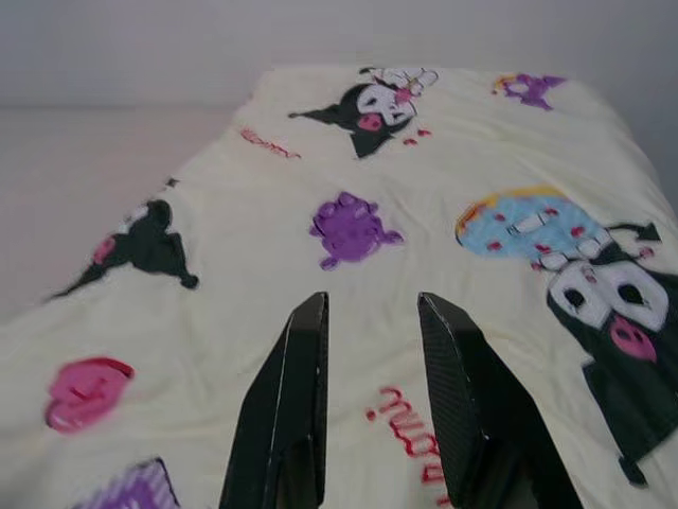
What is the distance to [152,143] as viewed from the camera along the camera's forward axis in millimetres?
874

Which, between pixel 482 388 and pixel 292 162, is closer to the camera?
pixel 482 388

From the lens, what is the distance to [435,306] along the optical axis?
3.95 inches

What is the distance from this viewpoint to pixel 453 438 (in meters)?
0.08

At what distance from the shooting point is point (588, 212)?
463mm

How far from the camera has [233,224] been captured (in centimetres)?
54.3

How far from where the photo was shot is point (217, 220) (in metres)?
0.55

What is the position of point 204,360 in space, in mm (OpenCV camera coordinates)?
(-120, 100, 391)

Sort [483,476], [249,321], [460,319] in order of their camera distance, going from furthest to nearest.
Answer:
[249,321]
[460,319]
[483,476]

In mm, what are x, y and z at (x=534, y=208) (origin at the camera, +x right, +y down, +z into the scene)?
(221, -46, 483)

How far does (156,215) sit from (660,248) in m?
0.57

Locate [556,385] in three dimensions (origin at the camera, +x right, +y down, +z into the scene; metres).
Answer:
(0.167, 0.104, 0.329)

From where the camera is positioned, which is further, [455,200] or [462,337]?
[455,200]

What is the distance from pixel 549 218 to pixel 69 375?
1.636 feet

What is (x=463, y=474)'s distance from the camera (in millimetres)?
73

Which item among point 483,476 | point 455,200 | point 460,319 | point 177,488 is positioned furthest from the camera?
point 455,200

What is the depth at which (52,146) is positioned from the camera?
0.93 metres

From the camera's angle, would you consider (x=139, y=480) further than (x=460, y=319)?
Yes

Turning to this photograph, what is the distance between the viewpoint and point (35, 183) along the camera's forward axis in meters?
0.82

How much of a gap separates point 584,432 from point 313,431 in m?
0.31

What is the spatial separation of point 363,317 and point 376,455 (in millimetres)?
133

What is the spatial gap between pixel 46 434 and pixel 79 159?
677 mm

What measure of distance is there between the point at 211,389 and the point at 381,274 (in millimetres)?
199
